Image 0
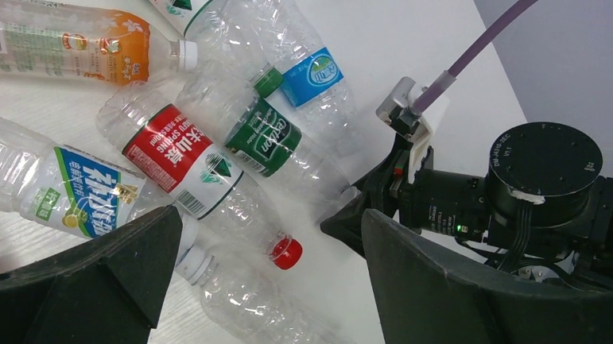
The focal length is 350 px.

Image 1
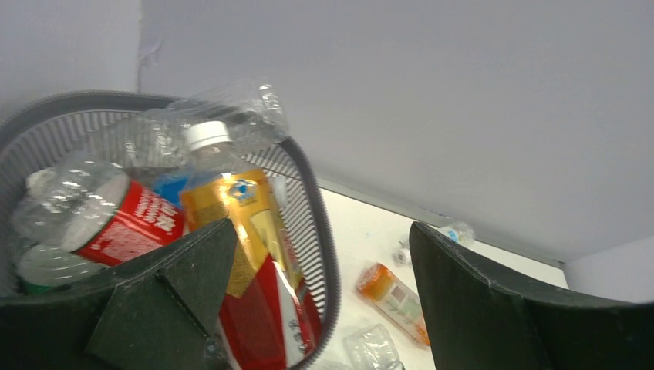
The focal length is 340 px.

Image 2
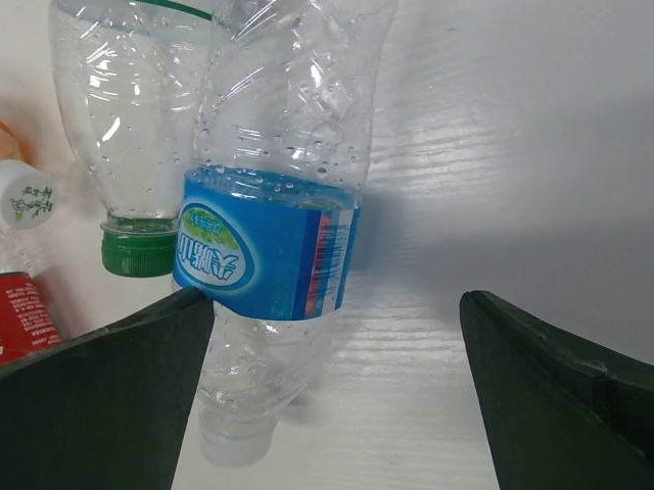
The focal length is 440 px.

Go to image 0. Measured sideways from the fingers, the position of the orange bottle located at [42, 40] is 182 millimetres left.
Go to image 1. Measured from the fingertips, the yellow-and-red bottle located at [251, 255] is 97 millimetres away.
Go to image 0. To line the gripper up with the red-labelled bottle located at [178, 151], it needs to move 83 millimetres left.
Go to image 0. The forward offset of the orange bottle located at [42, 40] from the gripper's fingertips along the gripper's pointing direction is 164 millimetres.
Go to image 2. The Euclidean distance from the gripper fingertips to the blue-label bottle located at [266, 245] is 31 millimetres.
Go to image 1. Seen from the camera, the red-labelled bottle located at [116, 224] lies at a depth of 222 millimetres.
